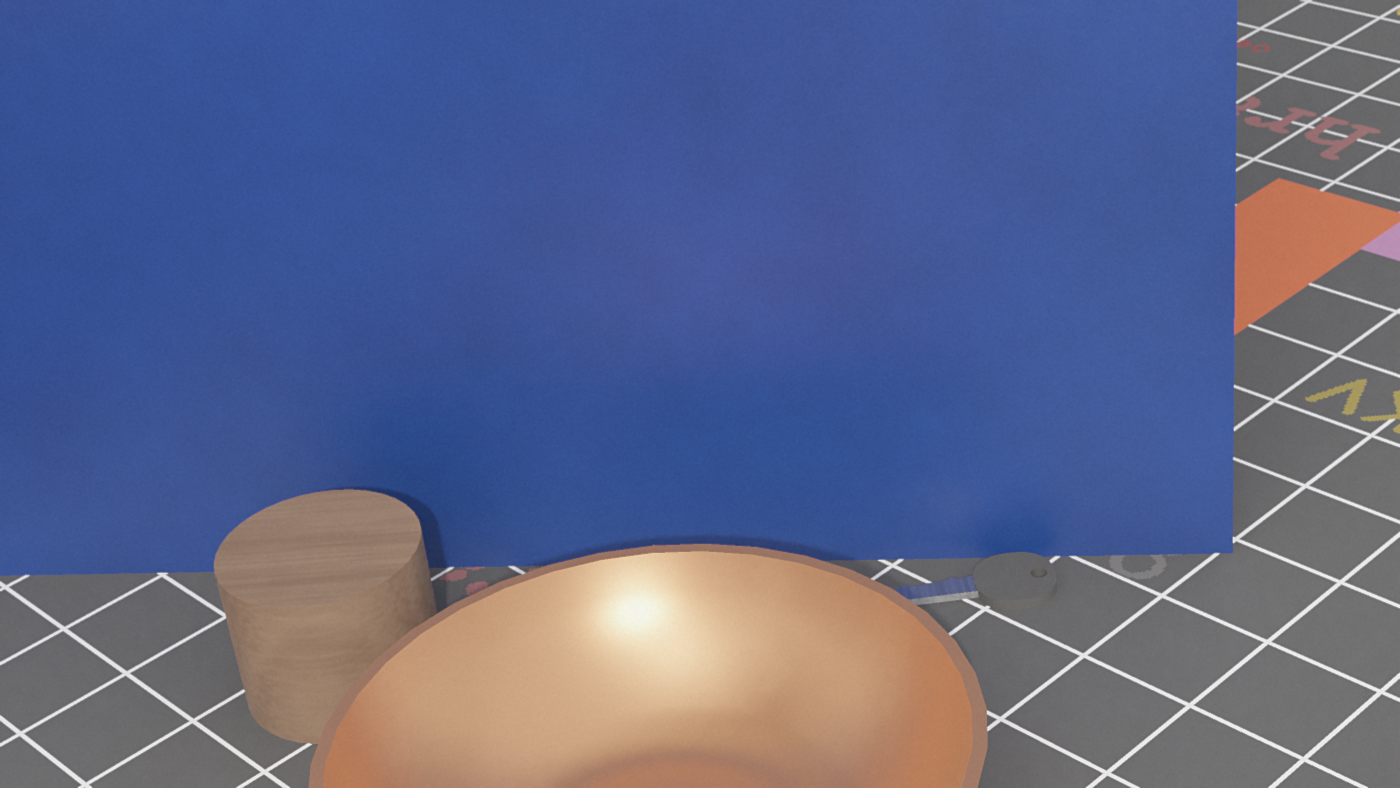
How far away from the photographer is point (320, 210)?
0.56m

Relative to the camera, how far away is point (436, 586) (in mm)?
605

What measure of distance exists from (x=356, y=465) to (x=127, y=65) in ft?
0.38

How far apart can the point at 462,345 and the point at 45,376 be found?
0.11 m

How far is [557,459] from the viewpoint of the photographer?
1.938ft

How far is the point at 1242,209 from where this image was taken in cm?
73.5

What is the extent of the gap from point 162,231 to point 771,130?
0.490 feet

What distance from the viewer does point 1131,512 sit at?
578 millimetres

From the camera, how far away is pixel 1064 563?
0.58m

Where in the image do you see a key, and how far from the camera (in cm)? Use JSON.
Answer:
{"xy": [995, 583], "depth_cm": 57.6}

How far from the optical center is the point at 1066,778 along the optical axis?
1.695 feet

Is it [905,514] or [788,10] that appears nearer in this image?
[788,10]

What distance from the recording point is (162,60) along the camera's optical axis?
547 millimetres

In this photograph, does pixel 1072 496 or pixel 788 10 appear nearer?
pixel 788 10

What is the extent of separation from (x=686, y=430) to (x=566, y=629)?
0.07 metres

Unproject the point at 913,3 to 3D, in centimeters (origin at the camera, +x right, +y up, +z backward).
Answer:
(4.6, 8.5, -51.8)

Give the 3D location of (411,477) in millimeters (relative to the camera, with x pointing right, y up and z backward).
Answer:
(-72, -21, -599)

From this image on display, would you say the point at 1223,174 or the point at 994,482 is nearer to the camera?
the point at 1223,174
